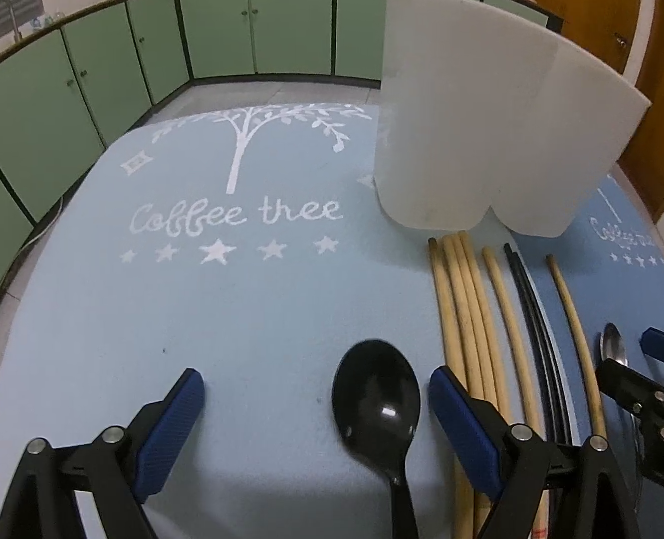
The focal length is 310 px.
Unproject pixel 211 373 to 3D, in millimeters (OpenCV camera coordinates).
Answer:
(-49, 42, 114)

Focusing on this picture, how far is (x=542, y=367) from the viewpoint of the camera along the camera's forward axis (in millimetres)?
117

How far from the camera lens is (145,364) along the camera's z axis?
0.371ft

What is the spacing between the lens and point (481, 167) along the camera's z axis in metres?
0.128

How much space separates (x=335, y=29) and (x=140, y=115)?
1.119m

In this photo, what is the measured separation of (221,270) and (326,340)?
6.2 cm

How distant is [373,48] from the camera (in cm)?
132.0

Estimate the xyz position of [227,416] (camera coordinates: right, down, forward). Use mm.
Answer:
(-40, 57, 105)

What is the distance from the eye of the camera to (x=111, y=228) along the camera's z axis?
0.160m

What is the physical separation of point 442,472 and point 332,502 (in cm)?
4.3

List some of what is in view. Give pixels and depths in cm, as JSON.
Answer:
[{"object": "black plastic spoon", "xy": [377, 410], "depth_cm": 9.7}, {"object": "light blue mat", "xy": [226, 324], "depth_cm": 12.8}]

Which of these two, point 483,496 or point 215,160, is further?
point 215,160

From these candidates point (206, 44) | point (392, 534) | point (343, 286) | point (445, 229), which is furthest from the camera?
point (206, 44)

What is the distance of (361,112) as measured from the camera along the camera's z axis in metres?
0.239

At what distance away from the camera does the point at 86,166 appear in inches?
38.77

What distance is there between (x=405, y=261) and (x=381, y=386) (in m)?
0.071

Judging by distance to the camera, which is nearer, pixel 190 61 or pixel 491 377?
pixel 491 377

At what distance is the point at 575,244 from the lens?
17.0cm
